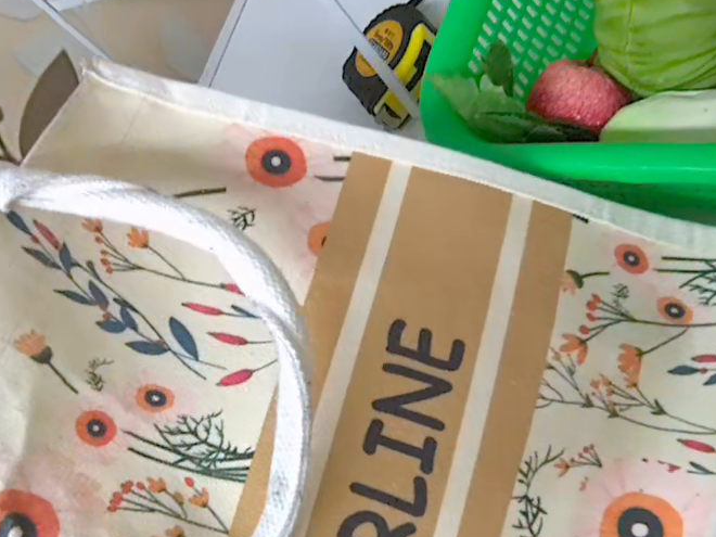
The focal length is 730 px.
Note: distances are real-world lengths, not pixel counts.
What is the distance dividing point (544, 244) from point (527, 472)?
3.12 inches

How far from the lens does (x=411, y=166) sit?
0.28 m

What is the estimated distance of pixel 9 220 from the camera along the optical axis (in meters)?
0.25

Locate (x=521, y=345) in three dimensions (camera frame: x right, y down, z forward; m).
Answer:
(0.058, 0.027, 0.265)

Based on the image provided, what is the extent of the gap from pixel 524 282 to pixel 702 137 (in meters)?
0.13

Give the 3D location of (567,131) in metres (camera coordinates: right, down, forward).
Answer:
(0.106, -0.062, 0.389)

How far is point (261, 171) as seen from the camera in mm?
281

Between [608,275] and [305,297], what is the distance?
0.11 m

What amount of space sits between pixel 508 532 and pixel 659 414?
0.07 metres

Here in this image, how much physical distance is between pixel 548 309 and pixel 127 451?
0.16 metres

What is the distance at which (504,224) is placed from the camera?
277 millimetres

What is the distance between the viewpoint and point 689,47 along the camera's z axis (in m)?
0.36

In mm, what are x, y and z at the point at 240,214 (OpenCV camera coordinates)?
(-44, -17, 274)

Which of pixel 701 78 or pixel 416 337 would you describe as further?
pixel 701 78

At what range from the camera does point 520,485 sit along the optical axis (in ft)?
0.82

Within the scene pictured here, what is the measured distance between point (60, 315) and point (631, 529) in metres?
0.21

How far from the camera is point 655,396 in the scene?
0.887ft

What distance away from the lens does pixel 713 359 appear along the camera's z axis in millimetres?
272

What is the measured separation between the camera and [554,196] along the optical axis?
285 mm
